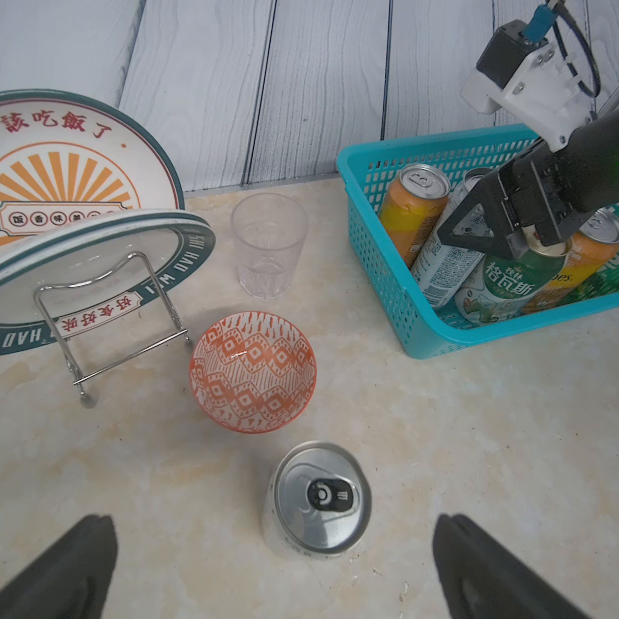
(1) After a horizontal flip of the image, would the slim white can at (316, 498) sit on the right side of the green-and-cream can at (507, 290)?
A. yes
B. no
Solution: A.
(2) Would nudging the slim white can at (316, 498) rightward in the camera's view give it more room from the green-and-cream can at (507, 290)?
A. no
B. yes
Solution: A.
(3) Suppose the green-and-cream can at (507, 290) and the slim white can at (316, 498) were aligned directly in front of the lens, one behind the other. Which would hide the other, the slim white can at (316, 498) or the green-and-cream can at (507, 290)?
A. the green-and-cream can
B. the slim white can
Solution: B.
